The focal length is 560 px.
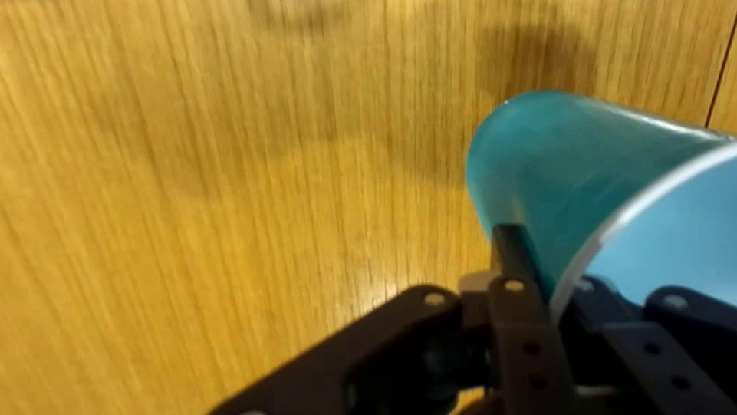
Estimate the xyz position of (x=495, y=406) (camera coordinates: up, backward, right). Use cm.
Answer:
(-3.2, -8.9, 2.0)

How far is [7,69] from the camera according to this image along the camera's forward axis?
0.962 feet

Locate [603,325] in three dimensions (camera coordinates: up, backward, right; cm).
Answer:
(-2.2, -10.4, 4.5)

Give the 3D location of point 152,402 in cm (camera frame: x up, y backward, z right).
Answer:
(-14.1, -42.5, -15.6)

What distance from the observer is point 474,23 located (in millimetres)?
251

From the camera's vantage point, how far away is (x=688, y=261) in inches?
7.26

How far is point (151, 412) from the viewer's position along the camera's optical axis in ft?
1.415

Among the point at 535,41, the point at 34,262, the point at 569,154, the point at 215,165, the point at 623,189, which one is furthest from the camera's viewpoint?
the point at 34,262

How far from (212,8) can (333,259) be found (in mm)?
149

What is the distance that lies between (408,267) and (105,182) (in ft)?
0.573

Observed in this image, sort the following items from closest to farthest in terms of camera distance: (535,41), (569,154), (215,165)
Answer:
(569,154) → (535,41) → (215,165)

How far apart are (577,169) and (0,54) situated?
0.930ft

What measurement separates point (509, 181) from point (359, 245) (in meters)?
0.162

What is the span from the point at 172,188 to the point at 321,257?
3.57 inches

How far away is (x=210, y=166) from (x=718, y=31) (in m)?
0.257

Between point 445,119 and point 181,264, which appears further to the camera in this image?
point 181,264

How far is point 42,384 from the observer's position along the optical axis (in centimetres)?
42.6

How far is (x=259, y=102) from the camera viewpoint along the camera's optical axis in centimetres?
28.5

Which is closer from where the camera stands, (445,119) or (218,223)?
(445,119)

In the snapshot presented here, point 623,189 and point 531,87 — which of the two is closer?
point 623,189

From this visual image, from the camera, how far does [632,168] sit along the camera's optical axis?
4.84 inches

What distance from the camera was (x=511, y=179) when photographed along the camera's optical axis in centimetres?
17.3

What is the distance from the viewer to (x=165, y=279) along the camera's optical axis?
0.357 meters
